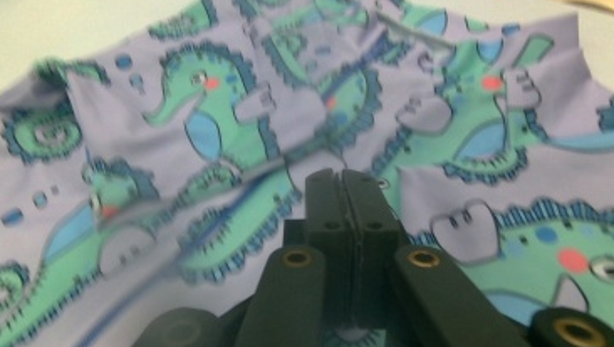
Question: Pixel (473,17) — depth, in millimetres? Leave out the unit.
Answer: 206

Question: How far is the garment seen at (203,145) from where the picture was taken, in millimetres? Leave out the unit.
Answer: 169

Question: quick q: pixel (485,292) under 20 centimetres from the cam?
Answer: yes

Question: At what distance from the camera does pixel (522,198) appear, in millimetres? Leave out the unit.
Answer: 136

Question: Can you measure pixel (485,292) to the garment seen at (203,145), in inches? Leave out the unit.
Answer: 5.1

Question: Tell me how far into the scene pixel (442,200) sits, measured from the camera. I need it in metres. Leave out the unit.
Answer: 0.140

